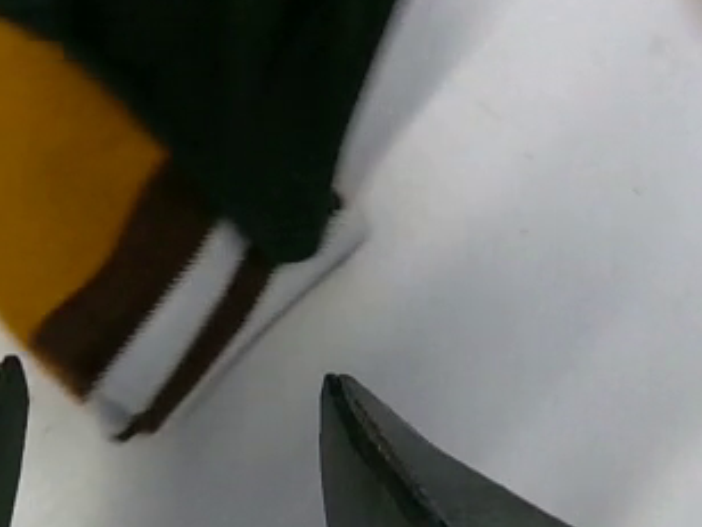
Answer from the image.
nearer the camera, the point at (x=238, y=147) or the point at (x=511, y=306): the point at (x=238, y=147)
the point at (x=534, y=21) camera distance: 23.6 cm
camera depth of the point at (x=427, y=67): 22.8 cm
farther from camera (the point at (x=156, y=94) vs the point at (x=593, y=23)): the point at (x=593, y=23)
the point at (x=94, y=516) depth (from camera): 19.2 cm
